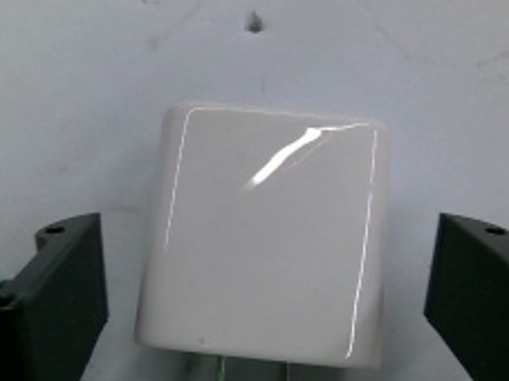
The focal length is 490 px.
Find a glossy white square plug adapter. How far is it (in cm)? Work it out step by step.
Pixel: (261, 285)
Edge pixels: (257, 356), (280, 113)
Apparent size = √((280 − 257)² + (356 − 113)²) = 244 px
Actual size ≈ 4.8 cm
Depth = focal length × actual size / apparent size = 490 × 4.8 / 244 = 9.6 cm
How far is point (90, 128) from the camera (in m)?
0.123
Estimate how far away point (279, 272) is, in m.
0.093
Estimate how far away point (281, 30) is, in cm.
12.9
